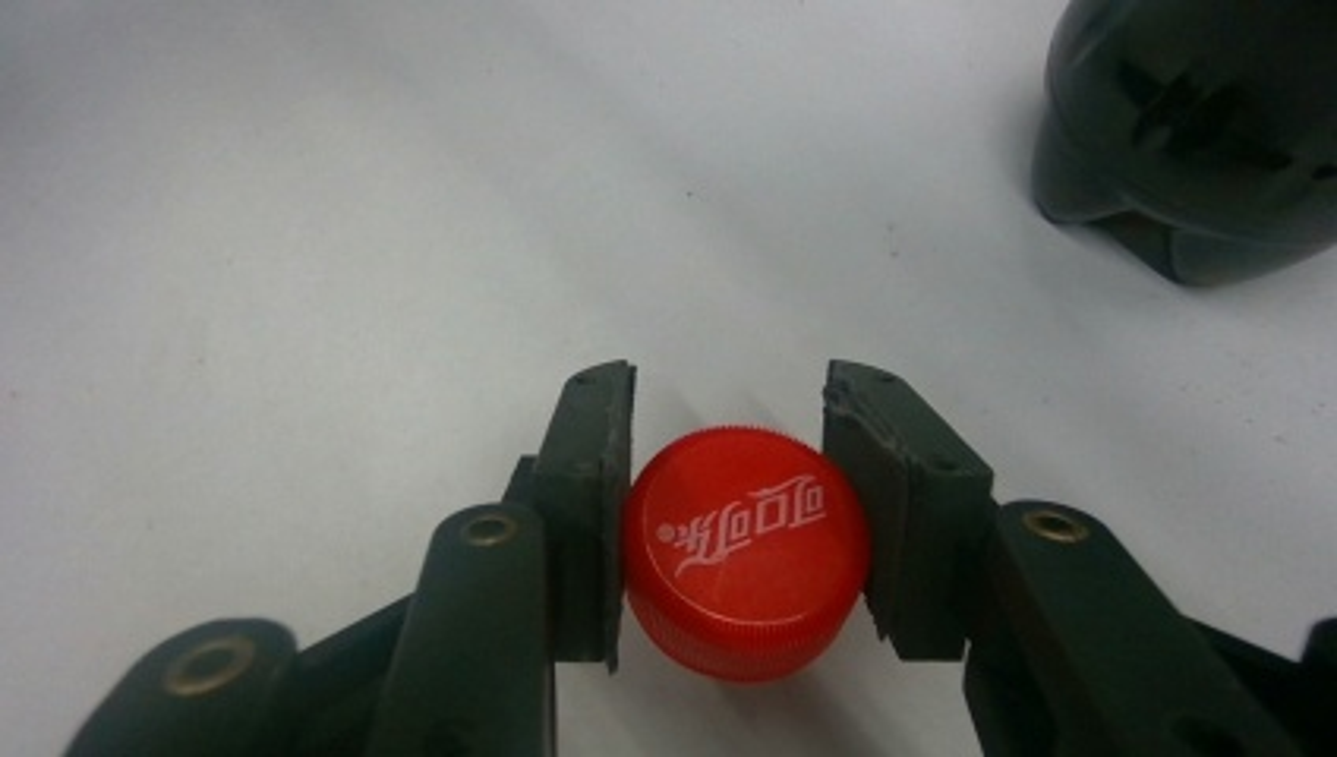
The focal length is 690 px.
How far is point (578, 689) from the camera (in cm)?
10.6
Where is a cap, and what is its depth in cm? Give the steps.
Pixel: (742, 547)
Endpoints: (747, 427), (747, 682)
Apparent size = 682 - 427 = 255 px
Actual size ≈ 3.0 cm
Distance from the camera = focal length · actual size / apparent size = 690 · 3.0 / 255 = 8.1 cm
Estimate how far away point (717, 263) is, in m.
0.133
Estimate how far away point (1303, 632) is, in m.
0.101
